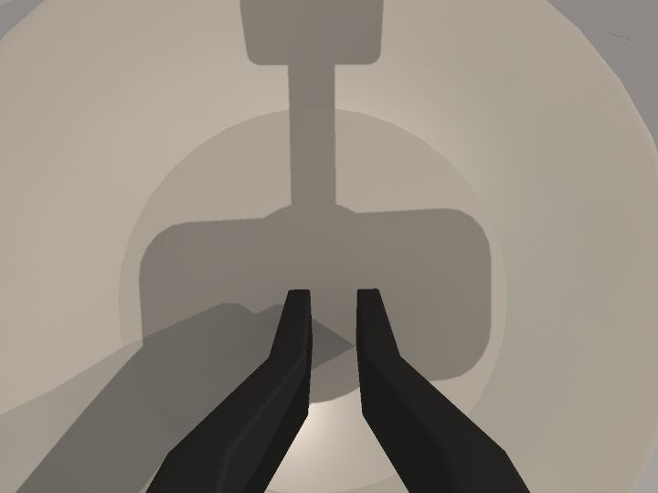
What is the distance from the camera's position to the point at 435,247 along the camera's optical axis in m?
0.128

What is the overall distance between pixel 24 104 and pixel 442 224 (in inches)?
5.19

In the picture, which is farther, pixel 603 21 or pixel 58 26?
pixel 603 21

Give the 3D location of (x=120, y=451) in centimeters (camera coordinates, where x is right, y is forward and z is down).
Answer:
(-6.7, 11.8, 6.6)

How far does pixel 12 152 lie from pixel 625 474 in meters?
0.211

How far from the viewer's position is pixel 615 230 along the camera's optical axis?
4.74 inches

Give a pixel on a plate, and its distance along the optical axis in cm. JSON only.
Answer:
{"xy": [332, 196], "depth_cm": 12.5}

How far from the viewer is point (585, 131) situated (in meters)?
0.117

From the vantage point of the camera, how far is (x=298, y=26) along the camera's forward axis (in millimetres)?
114

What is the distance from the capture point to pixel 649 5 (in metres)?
0.136

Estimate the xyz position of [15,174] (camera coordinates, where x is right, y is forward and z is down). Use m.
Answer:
(-0.090, 0.106, -0.021)

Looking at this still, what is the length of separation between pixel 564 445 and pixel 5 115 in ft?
0.655

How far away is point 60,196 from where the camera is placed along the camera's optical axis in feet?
0.365

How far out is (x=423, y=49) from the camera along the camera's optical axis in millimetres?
117

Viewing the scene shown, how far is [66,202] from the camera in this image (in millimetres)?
112

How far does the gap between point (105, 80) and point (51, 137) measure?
0.075 ft
